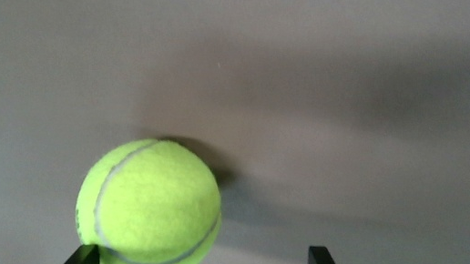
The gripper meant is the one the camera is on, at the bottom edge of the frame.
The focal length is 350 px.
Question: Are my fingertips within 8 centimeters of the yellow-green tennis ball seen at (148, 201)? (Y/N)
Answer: Y

